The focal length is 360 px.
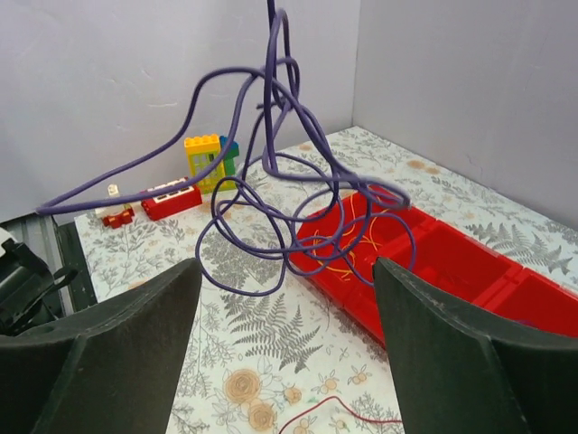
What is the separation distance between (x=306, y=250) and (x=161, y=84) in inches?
17.81

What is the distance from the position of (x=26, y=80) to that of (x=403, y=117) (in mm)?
729

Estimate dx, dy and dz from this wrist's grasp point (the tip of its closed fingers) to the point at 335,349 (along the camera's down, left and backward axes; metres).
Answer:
(0.135, -0.057, -0.277)

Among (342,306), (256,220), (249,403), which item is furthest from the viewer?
(256,220)

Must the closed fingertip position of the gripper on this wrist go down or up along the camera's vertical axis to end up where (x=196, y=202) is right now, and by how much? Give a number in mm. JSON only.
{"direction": "up", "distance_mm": 53}

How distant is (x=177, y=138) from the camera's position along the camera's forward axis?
2.442 feet

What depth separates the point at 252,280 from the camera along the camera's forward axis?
518mm

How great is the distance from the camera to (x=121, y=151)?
70.4 centimetres

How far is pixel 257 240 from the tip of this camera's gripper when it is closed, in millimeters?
442

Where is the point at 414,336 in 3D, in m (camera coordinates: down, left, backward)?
(0.033, -0.036, -0.102)

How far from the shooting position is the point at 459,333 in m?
0.07

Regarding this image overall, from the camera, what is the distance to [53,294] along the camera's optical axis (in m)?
0.50

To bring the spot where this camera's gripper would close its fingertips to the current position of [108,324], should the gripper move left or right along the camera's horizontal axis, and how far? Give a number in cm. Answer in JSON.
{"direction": "left", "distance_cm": 3.9}

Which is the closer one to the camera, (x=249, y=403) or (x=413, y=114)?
(x=249, y=403)

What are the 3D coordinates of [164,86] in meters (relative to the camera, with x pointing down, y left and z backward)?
(-0.262, 0.243, -0.688)

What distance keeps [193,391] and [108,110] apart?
20.69 inches

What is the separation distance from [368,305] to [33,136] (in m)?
0.62

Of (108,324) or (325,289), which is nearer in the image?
(108,324)

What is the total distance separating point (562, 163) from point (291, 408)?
568mm

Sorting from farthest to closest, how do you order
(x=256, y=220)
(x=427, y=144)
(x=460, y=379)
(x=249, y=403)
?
1. (x=427, y=144)
2. (x=256, y=220)
3. (x=249, y=403)
4. (x=460, y=379)

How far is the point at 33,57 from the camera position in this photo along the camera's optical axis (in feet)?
1.82

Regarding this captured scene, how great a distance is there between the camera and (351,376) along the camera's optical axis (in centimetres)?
39.9

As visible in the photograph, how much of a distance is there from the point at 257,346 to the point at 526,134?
56.3 cm

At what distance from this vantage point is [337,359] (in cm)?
41.6

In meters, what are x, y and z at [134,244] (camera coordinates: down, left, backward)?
(0.039, 0.259, -0.590)

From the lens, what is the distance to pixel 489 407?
0.212 ft

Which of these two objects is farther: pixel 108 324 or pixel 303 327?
pixel 303 327
